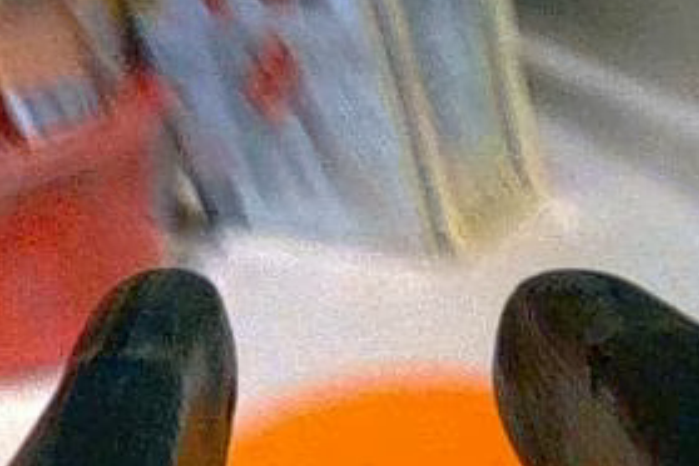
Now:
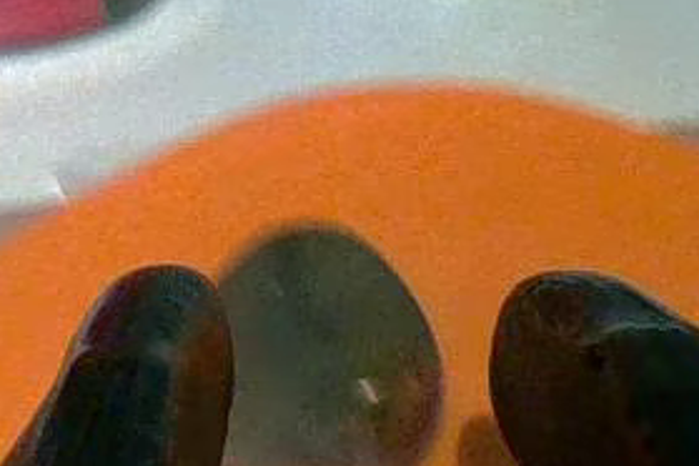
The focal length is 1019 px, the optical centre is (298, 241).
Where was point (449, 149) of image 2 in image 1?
[399, 425]
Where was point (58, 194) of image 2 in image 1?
out of view
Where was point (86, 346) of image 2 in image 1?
on the gripper
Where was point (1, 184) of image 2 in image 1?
out of view
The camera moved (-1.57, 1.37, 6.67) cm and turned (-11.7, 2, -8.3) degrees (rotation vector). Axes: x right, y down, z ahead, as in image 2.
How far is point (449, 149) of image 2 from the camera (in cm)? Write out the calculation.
Same point in image 1: (399, 425)
Lens distortion: small
With the camera's turn undone = (399, 425) rotated by (11.7, -2, 8.3) degrees = (350, 225)
Disparity in x = 350 - 449 = -99 px
Pixels from centre = 350 - 298 = 52 px
Depth = (focal length · move right - pixels from centre · move ahead) / disparity = (1019 · (-1.57) - 52 · 6.67) / (-99) = (-1599.83 - 346.84) / (-99) = -1946.67 / (-99) = 19.7 cm
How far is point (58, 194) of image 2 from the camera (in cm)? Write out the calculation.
Same point in image 1: out of view, so can't triangulate
Depth by eye ≈ 22.1 cm
